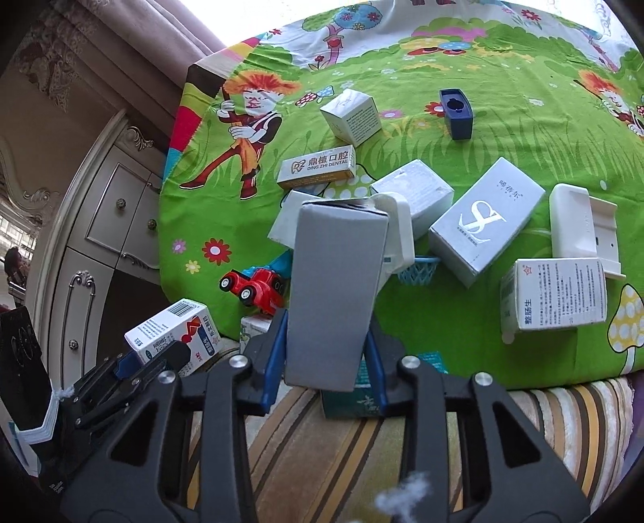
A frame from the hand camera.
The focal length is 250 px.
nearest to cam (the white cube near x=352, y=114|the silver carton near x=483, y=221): The silver carton.
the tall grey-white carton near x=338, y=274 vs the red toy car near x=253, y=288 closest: The tall grey-white carton.
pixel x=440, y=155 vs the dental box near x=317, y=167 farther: The dental box near x=317, y=167.
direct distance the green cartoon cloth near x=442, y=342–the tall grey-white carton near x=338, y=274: 3.9 in.
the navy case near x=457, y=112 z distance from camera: 7.0 in.
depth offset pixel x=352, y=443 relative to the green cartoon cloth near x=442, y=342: -1.5 in.
